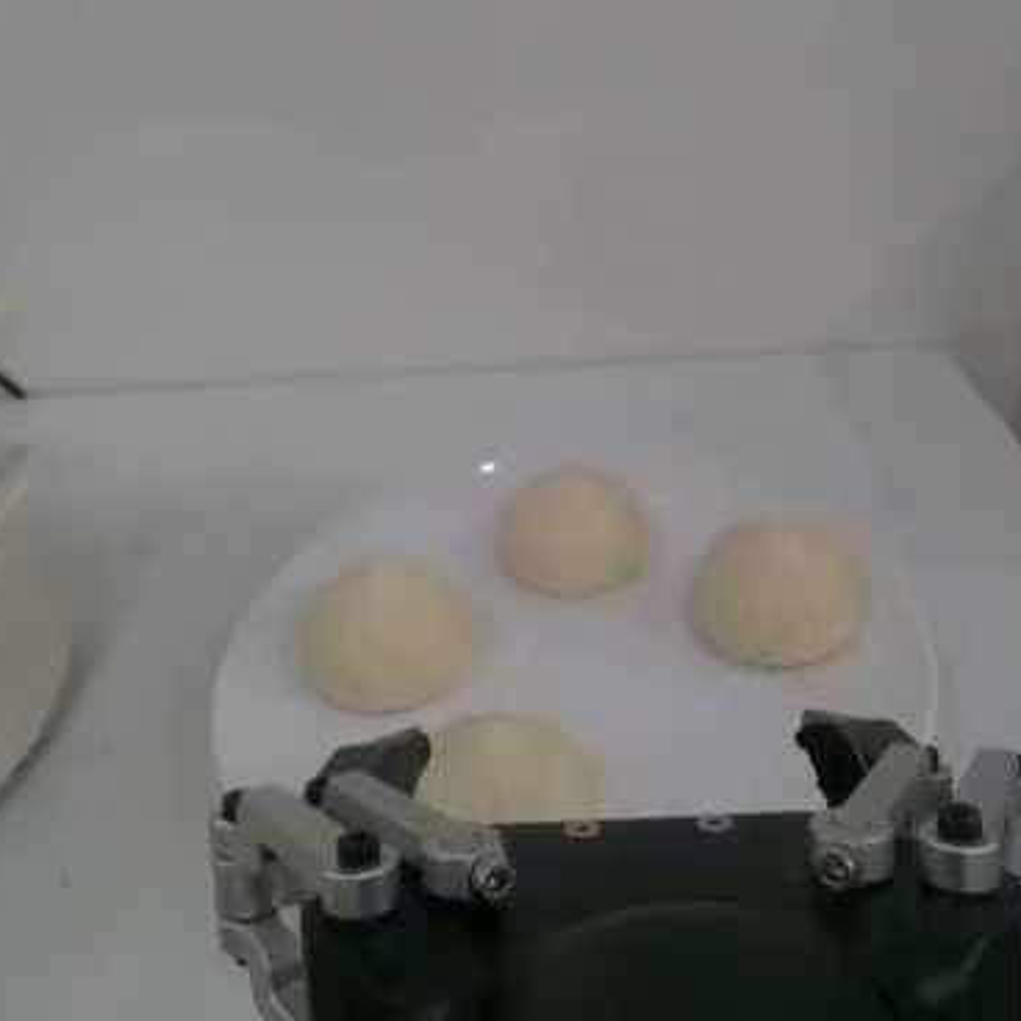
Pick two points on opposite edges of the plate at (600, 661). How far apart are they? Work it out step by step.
True size: about 31.9 cm
Edge pixels: (237, 629), (928, 629)
Size in pixels = 928 - 237 = 691 px
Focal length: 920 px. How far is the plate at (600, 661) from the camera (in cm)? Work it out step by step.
Depth = focal length * true size / size in pixels = 920 * 31.9 / 691 = 42.5 cm
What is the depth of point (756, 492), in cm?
53.5
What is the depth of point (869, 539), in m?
0.498
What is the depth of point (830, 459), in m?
0.572
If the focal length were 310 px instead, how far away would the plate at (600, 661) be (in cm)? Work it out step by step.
Depth = focal length * true size / size in pixels = 310 * 31.9 / 691 = 14.3 cm
